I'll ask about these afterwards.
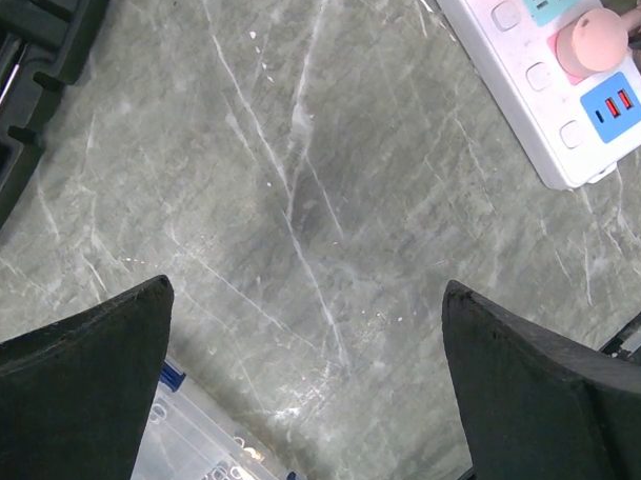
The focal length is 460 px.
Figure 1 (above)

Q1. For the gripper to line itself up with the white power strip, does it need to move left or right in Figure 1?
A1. right

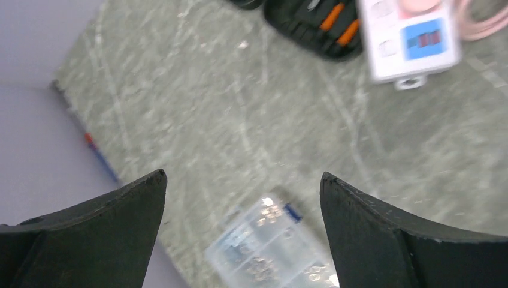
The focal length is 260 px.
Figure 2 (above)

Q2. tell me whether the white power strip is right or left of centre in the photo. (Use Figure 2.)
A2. right

